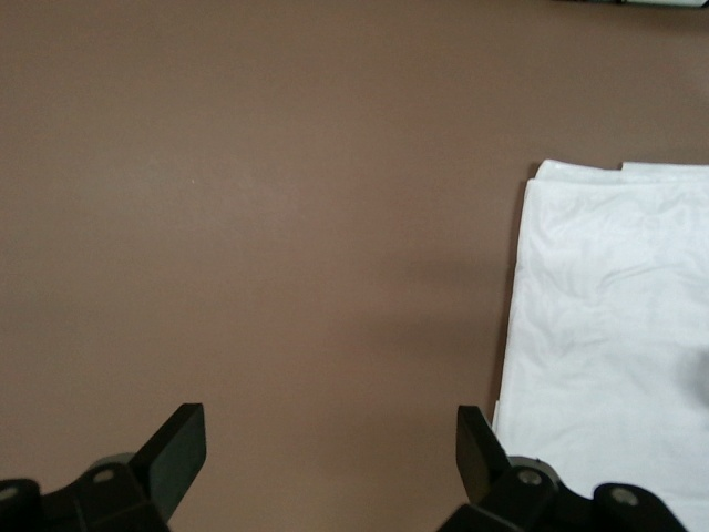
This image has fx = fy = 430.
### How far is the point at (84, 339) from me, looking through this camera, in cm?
58.2 centimetres

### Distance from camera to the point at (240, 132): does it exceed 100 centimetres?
No

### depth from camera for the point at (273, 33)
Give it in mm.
554 millimetres

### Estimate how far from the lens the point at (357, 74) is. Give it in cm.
56.0 centimetres

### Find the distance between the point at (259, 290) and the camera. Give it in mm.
581 millimetres

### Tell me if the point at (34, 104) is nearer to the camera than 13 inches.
No

